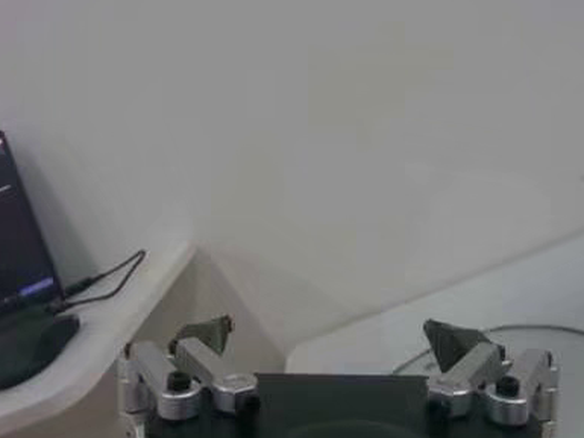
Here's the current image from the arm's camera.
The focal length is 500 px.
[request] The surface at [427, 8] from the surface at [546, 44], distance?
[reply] Approx. 15.4 centimeters.
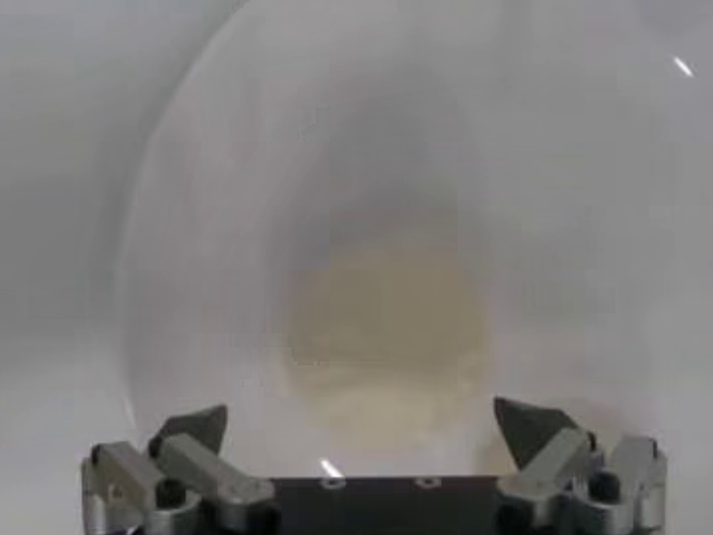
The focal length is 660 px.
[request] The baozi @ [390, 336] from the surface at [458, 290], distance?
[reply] Approx. 3.4 centimeters.
